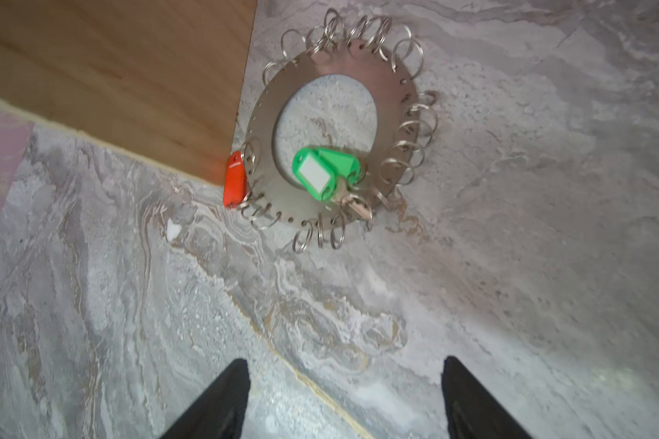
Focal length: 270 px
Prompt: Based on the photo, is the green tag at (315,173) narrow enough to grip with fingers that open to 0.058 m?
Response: yes

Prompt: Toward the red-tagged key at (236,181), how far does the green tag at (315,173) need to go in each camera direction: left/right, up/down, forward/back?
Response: left: 0.069 m, down: 0.001 m, forward: 0.031 m

